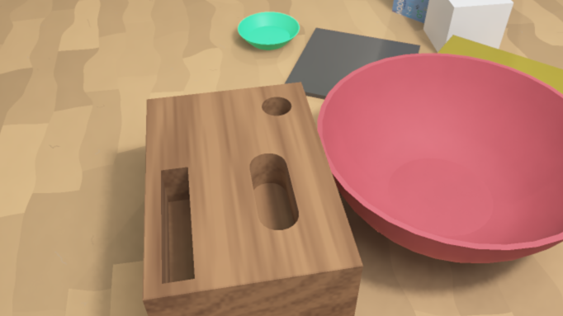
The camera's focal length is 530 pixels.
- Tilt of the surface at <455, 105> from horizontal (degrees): 56
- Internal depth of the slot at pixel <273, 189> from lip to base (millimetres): 23
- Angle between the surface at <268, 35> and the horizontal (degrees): 0
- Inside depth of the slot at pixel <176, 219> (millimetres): 25
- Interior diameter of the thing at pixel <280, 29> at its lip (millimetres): 53
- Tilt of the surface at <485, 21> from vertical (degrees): 0
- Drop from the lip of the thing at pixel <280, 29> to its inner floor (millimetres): 10
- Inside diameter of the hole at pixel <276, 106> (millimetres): 17
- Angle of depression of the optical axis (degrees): 45
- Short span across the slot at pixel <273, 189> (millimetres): 19
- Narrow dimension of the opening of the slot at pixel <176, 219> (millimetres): 14
